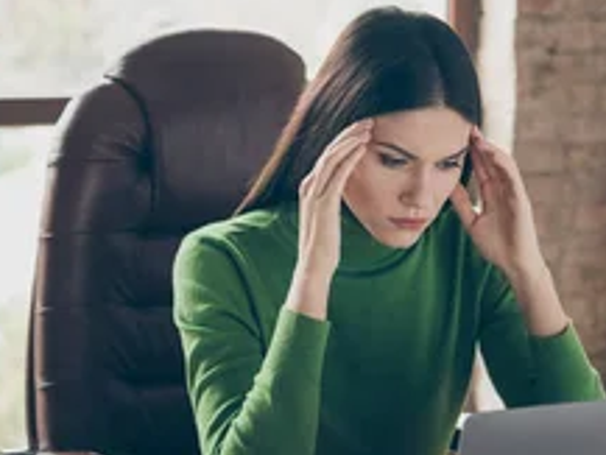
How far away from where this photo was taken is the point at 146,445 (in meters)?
2.40

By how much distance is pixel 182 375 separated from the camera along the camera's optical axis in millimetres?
2423

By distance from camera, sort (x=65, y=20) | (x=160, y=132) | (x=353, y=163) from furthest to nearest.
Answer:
1. (x=65, y=20)
2. (x=160, y=132)
3. (x=353, y=163)

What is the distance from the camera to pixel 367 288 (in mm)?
2101

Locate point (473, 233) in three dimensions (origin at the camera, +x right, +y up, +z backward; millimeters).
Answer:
(200, -7, -2118)

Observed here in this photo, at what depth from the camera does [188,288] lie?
2030 mm

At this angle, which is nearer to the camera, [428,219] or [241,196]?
[428,219]

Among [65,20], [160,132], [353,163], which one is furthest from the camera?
[65,20]

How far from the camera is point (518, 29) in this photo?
415cm

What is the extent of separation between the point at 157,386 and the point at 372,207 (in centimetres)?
51

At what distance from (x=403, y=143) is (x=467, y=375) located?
0.32 metres

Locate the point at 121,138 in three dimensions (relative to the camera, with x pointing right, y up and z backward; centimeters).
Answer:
(-24, 12, -239)

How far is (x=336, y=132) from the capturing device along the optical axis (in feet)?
6.76

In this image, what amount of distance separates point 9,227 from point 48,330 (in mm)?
1717

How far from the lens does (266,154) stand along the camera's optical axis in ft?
8.02

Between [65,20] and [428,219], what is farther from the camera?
[65,20]

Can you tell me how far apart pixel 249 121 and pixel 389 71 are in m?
0.46

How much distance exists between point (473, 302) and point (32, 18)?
2044 mm

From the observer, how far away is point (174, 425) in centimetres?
241

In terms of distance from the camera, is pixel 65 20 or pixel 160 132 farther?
pixel 65 20

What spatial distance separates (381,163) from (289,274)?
0.18 m

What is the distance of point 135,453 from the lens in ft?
7.89

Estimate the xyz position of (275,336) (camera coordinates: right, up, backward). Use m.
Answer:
(-0.03, -0.11, -1.91)
